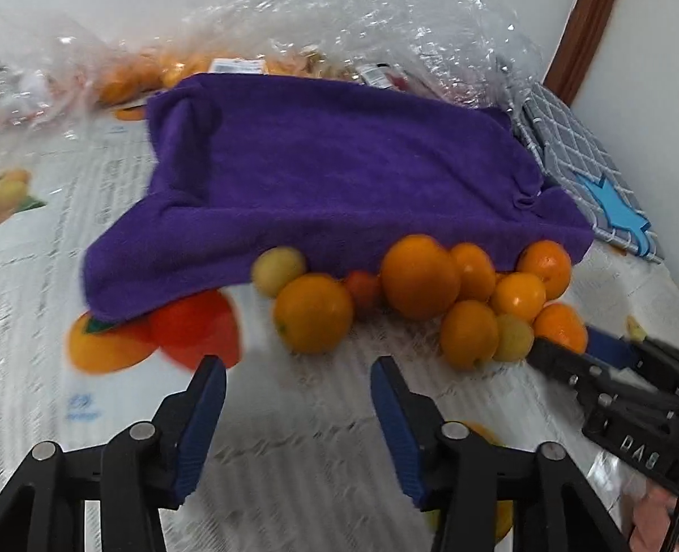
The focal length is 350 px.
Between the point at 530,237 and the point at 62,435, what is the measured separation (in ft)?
0.92

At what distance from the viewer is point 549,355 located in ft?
0.54

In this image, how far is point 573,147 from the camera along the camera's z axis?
15.78 inches

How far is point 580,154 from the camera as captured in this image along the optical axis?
0.40m

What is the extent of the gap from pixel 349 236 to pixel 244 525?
0.446 ft

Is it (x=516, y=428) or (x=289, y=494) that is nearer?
(x=289, y=494)

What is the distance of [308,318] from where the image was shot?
140 mm

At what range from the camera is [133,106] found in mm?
266

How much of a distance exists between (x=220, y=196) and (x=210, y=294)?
7.1 centimetres

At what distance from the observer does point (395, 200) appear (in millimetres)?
242

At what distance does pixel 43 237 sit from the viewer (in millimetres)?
152

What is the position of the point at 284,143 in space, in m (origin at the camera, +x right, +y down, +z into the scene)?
(-0.042, -0.105, 0.259)

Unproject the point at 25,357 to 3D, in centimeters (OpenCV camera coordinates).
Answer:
(-14.3, 3.9, 10.8)

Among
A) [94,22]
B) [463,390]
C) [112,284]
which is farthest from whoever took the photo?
[94,22]

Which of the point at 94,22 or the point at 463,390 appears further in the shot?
the point at 94,22

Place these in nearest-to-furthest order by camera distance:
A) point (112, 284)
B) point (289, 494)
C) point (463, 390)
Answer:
point (289, 494)
point (112, 284)
point (463, 390)

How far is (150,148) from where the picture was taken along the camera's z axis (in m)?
0.23

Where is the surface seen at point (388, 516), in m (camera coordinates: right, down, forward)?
(0.022, 0.094, 0.114)

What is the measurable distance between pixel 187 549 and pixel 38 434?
7.8 cm

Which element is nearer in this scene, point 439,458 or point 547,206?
point 439,458

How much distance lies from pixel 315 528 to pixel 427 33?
49.8 centimetres

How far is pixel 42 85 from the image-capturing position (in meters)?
0.18

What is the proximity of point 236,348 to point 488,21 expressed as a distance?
0.43 meters
